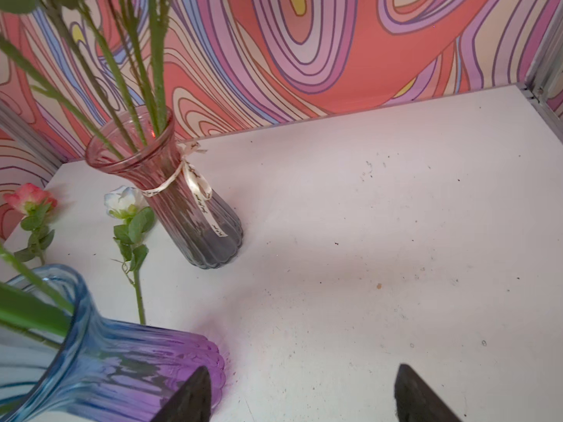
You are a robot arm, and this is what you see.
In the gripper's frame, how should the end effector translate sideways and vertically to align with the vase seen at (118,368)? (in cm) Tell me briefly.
Move the gripper 13.4 cm left and 8.8 cm down.

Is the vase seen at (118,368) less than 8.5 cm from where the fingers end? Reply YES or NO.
NO

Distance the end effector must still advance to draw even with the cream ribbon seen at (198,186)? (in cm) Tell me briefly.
It's 25.0 cm.

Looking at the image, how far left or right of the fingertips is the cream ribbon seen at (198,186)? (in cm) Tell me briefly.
From here, 11.9 cm left.

